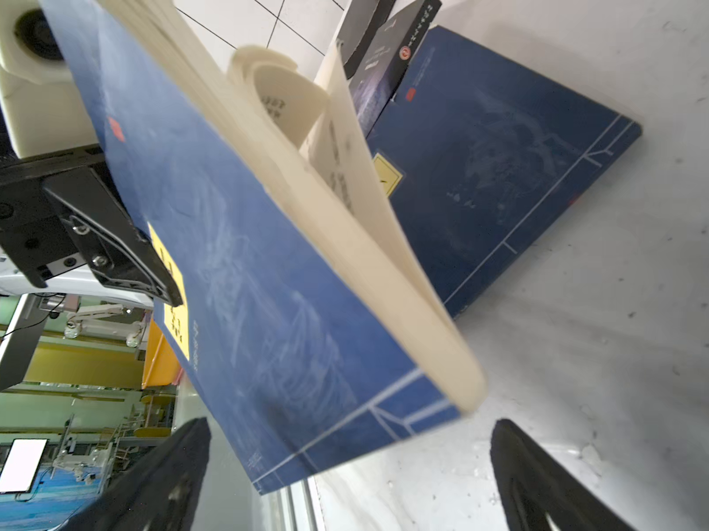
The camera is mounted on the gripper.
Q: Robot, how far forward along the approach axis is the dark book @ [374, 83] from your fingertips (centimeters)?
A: 22.1 centimeters.
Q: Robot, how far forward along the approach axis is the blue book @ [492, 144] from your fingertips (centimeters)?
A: 11.0 centimeters.
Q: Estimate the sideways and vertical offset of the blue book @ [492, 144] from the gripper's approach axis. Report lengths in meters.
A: 0.076 meters to the right / 0.070 meters up.
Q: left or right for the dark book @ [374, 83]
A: Right.
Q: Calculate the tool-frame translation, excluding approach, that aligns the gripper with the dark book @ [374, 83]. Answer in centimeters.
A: 1.9 centimeters to the right / 10.4 centimeters up.
